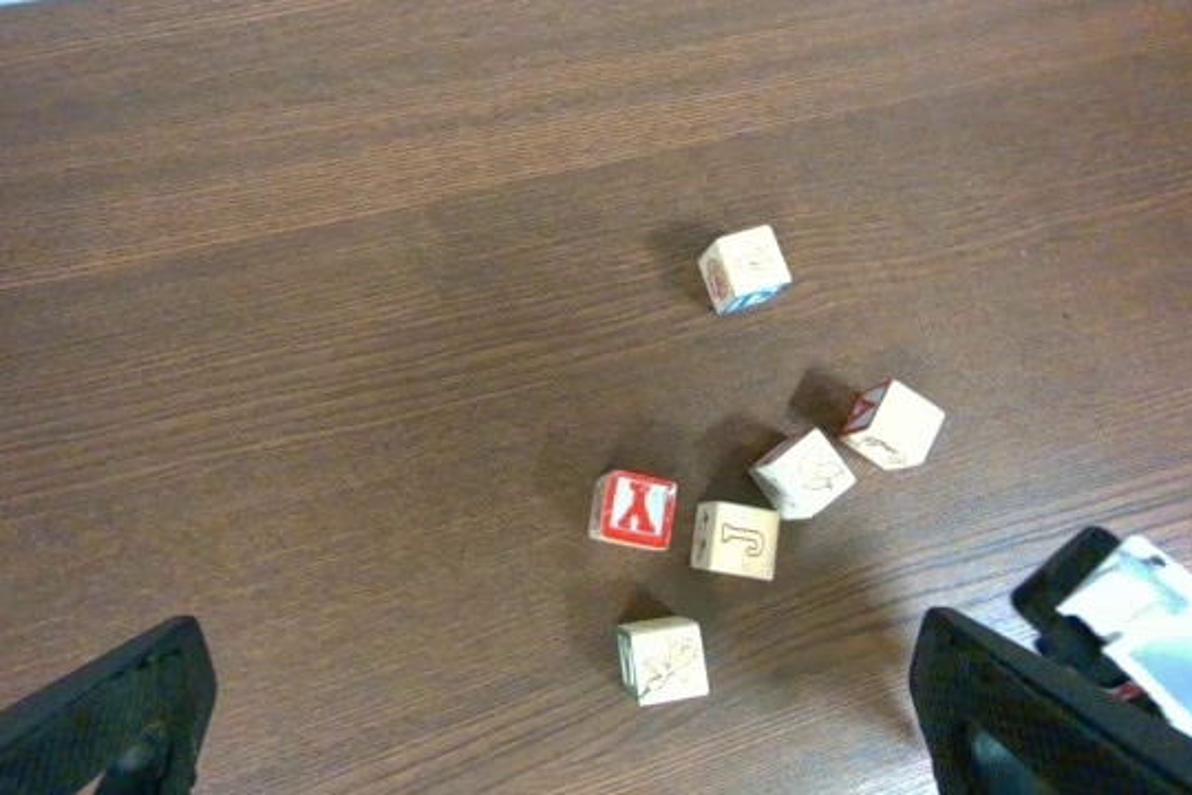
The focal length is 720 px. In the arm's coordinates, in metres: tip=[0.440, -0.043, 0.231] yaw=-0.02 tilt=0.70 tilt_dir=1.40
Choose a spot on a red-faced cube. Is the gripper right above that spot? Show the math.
Red-faced cube: pixel (632, 517)
Going straight down, the gripper lands at: (502, 592)
Gap right in the image ≈ 0.054 m
Gap up in the image ≈ 0.032 m
Image right, in the arm's axes = (cos(yaw), sin(yaw)) = (cos(-0.02), sin(-0.02)) = (1.000, -0.020)
Image up, in the arm's axes = (-sin(yaw), cos(yaw)) = (0.020, 1.000)
Move = gap right · image right + gap up · image up = 0.054 · (1.000, -0.020) + 0.032 · (0.020, 1.000) = (0.055, 0.031) m
New position = tip + move = (0.440, -0.043) + (0.055, 0.031) = (0.495, -0.012) m
Distance to move = √(0.055² + 0.031²) = 0.063 m
Lined up (within 0.02 m)? 0.063 ≥ 0.02, so no
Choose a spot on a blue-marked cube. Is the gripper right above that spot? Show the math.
Blue-marked cube: pixel (745, 263)
Going straight down, the gripper lands at: (502, 592)
Gap right in the image ≈ 0.111 m
Gap up in the image ≈ 0.154 m
Image right, in the arm's axes = (cos(yaw), sin(yaw)) = (cos(-0.02), sin(-0.02)) = (1.000, -0.020)
Image up, in the arm's axes = (-sin(yaw), cos(yaw)) = (0.020, 1.000)
Move = gap right · image right + gap up · image up = 0.111 · (1.000, -0.020) + 0.154 · (0.020, 1.000) = (0.114, 0.152) m
New position = tip + move = (0.440, -0.043) + (0.114, 0.152) = (0.554, 0.109) m
Distance to move = √(0.114² + 0.152²) = 0.190 m
Lined up (within 0.02 m)? 0.190 ≥ 0.02, so no
